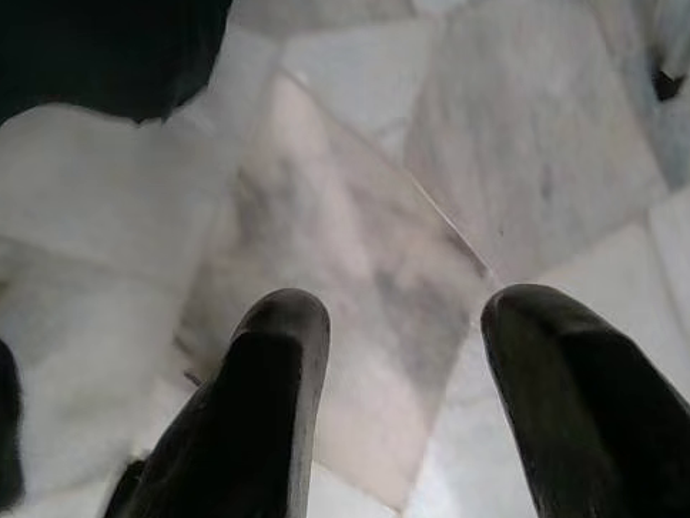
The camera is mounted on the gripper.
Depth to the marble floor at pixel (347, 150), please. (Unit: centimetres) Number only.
66.7
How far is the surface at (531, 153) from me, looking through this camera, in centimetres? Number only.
68.2
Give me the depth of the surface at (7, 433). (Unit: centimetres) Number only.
60.1
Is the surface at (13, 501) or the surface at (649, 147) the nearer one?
surface at (13, 501)
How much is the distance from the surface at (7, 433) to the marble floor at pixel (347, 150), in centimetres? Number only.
48.0
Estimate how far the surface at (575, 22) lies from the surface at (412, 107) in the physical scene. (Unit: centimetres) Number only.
21.9
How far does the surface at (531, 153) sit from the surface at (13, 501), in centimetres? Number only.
69.2
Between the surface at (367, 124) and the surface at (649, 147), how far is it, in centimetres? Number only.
33.6
